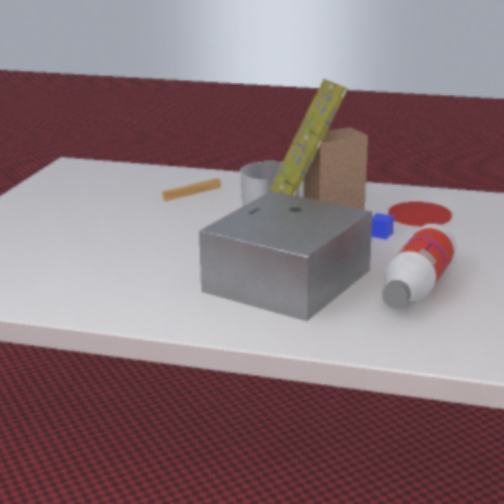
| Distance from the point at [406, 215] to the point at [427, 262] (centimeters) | 27.0 |
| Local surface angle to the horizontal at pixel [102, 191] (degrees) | 0 |
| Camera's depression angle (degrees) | 24 |
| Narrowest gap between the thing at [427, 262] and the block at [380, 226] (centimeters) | 7.8 |
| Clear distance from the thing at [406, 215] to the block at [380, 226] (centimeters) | 3.8 |
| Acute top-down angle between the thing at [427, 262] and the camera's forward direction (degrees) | 27 |
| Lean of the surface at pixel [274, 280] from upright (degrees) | 0 |
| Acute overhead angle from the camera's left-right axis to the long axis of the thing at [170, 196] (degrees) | 36 |
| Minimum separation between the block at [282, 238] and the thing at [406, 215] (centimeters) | 16.6 |
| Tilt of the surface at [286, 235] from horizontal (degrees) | 0 |
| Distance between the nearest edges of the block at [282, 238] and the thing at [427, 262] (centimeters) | 4.0 |
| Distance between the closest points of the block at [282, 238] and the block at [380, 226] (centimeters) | 10.0 |
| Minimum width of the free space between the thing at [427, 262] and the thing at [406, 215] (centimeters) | 12.6 |
